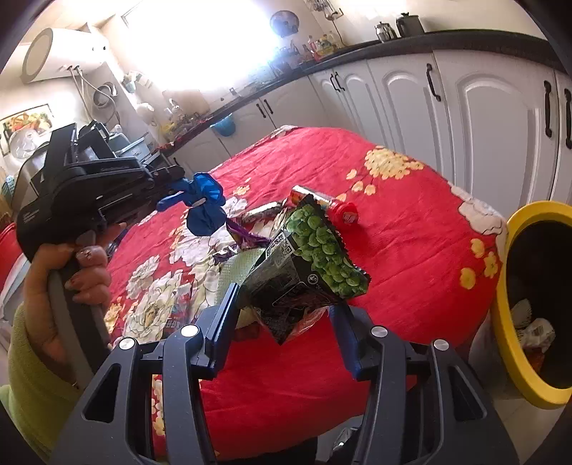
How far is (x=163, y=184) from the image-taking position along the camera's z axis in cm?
19.6

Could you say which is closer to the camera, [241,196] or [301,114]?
[241,196]

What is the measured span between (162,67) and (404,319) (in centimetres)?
246.9

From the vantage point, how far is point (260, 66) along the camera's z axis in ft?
5.33

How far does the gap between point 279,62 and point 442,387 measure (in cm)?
227.4

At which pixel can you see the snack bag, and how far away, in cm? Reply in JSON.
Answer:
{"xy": [307, 264], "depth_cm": 9.7}

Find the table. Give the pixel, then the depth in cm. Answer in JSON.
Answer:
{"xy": [410, 250], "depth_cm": 16.8}

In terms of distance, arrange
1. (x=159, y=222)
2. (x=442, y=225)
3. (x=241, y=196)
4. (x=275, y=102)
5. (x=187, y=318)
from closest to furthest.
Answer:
(x=442, y=225), (x=187, y=318), (x=241, y=196), (x=159, y=222), (x=275, y=102)

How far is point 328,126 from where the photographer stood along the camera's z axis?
5.191ft

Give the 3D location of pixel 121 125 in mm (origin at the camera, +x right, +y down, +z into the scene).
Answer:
(-1460, -980, 1380)

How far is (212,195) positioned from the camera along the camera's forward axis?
0.738 feet

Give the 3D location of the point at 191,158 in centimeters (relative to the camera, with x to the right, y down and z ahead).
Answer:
(-71.9, -58.8, 152.1)

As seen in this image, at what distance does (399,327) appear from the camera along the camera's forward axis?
131mm

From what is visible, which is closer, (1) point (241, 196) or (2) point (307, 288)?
(2) point (307, 288)

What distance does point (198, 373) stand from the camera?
65 millimetres

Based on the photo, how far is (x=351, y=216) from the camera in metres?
0.22

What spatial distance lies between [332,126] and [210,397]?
1.80m

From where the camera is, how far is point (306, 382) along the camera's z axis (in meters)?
0.13

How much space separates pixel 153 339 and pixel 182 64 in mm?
2304
